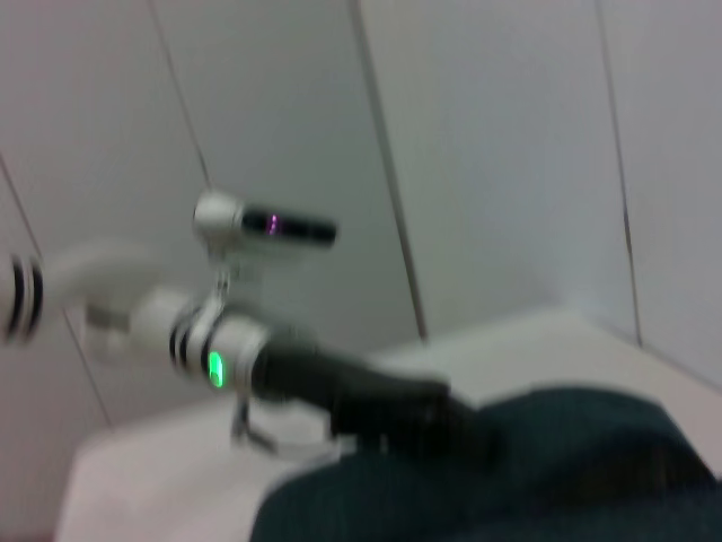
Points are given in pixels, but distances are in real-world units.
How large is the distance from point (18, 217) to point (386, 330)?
765 millimetres

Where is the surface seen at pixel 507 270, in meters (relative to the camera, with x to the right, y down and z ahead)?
(0.195, -0.005, 0.959)

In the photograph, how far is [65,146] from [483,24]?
33.79 inches

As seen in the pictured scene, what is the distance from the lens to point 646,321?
2.291 ft

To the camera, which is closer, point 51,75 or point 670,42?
point 670,42

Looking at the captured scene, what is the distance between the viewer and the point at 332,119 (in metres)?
1.359

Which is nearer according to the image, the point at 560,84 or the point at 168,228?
the point at 560,84

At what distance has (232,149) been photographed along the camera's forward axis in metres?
1.344

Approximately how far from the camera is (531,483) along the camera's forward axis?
298mm

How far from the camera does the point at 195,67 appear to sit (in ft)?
4.253

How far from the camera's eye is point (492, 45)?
0.799m

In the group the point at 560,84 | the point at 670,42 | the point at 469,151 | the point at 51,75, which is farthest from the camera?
the point at 51,75

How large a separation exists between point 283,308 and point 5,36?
72.0 centimetres

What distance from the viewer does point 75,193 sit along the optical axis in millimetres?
1317

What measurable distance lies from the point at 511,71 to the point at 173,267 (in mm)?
852

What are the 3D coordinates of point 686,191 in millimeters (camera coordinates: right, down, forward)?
(269, -70, 583)

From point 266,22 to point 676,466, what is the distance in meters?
1.180

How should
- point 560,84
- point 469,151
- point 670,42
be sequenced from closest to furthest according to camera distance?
1. point 670,42
2. point 560,84
3. point 469,151

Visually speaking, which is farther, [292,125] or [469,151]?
[292,125]

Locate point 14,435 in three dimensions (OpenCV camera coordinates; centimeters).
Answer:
(-74.3, 33.8, 144.4)

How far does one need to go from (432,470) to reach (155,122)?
3.775 feet

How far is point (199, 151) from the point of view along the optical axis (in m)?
1.335

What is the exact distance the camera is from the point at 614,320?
0.747 m
